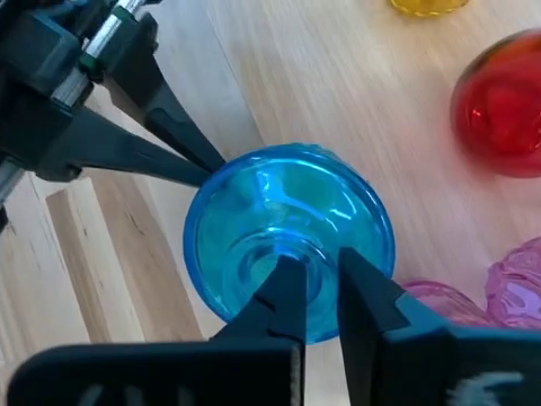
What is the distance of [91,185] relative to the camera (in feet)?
0.973

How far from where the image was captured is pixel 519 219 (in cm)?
18.7

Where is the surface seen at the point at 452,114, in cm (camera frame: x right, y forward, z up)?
(9.6, 18.9, 4.7)

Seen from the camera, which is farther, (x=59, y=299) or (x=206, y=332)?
(x=59, y=299)

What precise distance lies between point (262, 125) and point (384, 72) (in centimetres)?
7.8

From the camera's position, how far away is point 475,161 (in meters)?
0.194

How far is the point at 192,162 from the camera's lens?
0.160 m

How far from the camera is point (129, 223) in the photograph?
0.941 feet

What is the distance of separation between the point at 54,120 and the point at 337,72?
0.151m

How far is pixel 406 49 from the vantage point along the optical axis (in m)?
0.207

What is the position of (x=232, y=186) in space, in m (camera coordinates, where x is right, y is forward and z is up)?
(-0.012, 0.117, 0.005)

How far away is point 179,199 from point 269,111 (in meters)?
0.102

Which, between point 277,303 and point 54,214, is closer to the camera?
point 277,303

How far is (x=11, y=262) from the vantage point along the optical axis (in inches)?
12.07

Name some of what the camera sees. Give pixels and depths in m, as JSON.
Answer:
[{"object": "red vase", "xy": [530, 102], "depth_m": 0.141}, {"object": "cyan vase", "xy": [287, 236], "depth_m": 0.112}]

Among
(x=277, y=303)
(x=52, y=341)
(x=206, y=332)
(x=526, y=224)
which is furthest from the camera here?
(x=52, y=341)

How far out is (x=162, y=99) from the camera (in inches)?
5.98

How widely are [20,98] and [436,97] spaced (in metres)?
0.195
